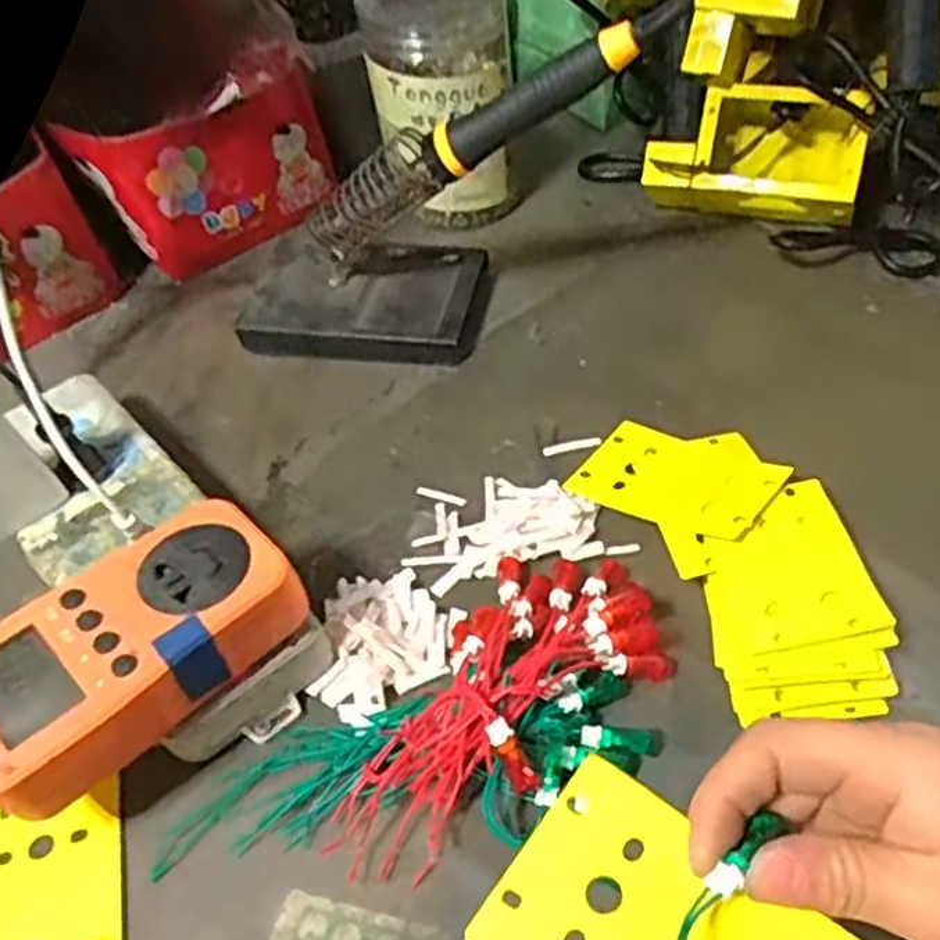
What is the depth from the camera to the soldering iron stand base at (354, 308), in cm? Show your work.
Edges: (249, 298), (485, 311)
Physical span parallel to the image plane: about 14.0 cm
Span in the image = sqrt((485 - 249)^2 + (311 - 298)^2) = 236 px
Focal length: about 870 px
Depth = focal length * physical span / span in the image = 870 * 14.0 / 236 = 51.6 cm
